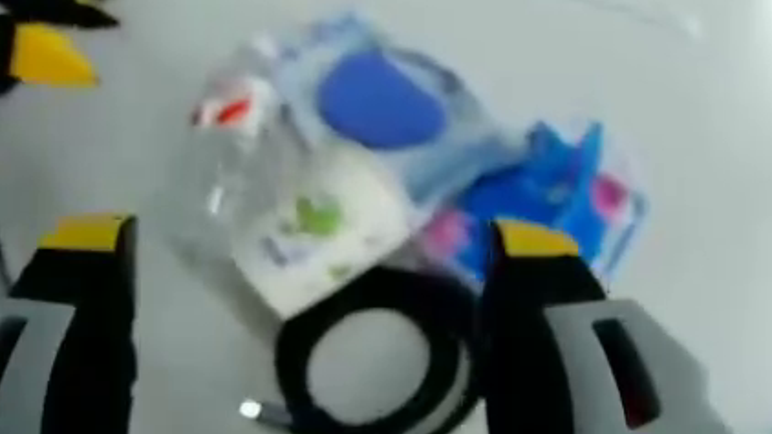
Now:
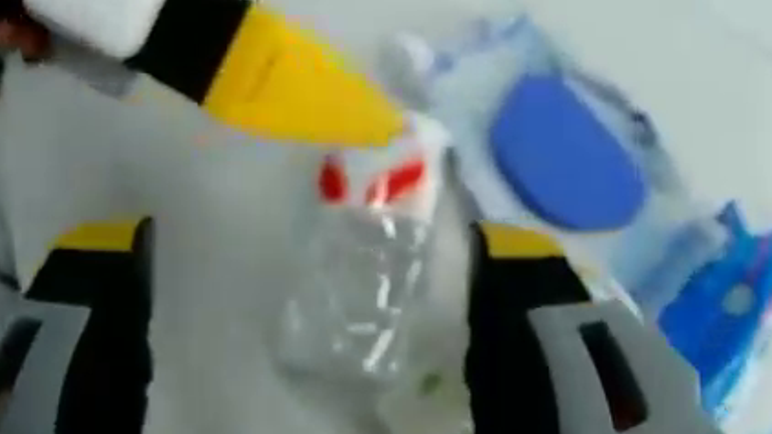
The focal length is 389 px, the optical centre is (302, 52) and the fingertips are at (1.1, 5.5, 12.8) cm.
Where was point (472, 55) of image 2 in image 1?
[311, 47]
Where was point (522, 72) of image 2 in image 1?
[348, 53]
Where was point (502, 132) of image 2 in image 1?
[326, 92]
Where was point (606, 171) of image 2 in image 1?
[407, 108]
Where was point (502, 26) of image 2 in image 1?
[335, 25]
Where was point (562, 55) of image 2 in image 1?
[381, 39]
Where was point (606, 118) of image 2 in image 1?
[415, 75]
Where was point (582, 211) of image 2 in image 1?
[384, 134]
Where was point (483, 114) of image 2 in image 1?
[314, 83]
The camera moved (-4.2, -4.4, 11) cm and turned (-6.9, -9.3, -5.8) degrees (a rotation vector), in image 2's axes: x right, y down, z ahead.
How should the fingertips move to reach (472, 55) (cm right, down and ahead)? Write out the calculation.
Match in image 1: (311, 47)
Lens distortion: too large to triangulate
Depth by eye ≈ 23.5 cm
Right of the camera ≈ 11.1 cm
Down from the camera ≈ 0.2 cm
From the fingertips = (right, down, depth) - fingertips = (11.1, 0.2, 23.5) - (1.1, 5.5, 12.8) = (10.0, -5.3, 10.7) cm
Between the fingers? no
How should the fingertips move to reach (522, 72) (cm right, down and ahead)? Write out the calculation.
Match in image 1: (348, 53)
Lens distortion: too large to triangulate
Depth by eye ≈ 21.6 cm
Right of the camera ≈ 13.8 cm
Down from the camera ≈ 1.3 cm
From the fingertips = (right, down, depth) - fingertips = (13.8, 1.3, 21.6) - (1.1, 5.5, 12.8) = (12.7, -4.2, 8.8) cm
Between the fingers? no
